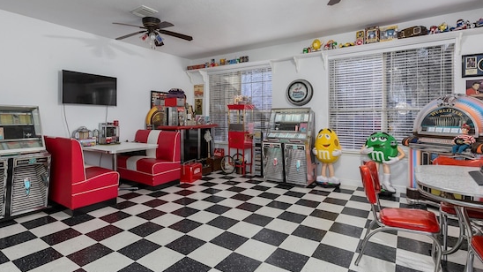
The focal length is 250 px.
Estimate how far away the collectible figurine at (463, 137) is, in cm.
315.6
